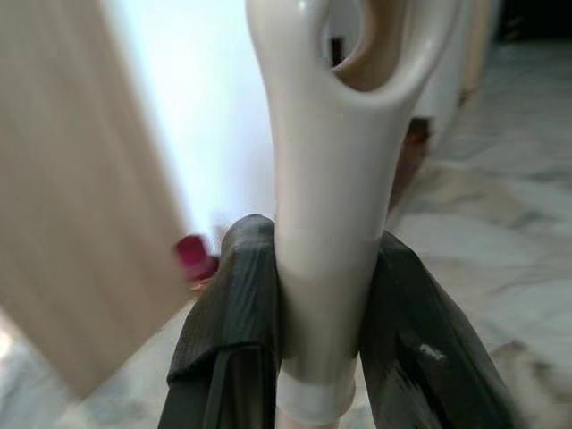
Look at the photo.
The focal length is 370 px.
depth from camera for the point at 293,357
81 millimetres or so.

Depth estimate for the point at 17,407, please.
Estimated at 992 millimetres.

Find the distance between the point at 88,166 and the camera.
Roughly 845 millimetres from the viewpoint.

What's the depth of the point at 86,285 in this frame?
The point at 86,285 sits about 885 millimetres away.

Depth to the point at 15,134, please.
Depth: 774 millimetres.

What's the distance to the point at 193,115 from the camera position?
It's roughly 840 millimetres from the lens.

Find the real distance, not the image one, between the point at 86,285 and the point at 193,115.
Somewhere around 486 millimetres.

